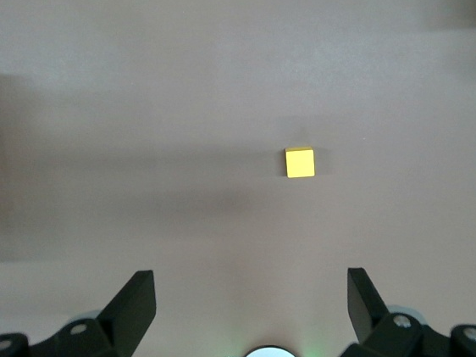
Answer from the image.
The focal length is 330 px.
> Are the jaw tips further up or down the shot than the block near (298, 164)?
Down.
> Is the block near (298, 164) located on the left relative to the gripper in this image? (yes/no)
No.
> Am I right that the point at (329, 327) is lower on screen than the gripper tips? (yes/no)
Yes.
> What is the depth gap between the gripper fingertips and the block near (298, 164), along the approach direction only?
43.6 centimetres.
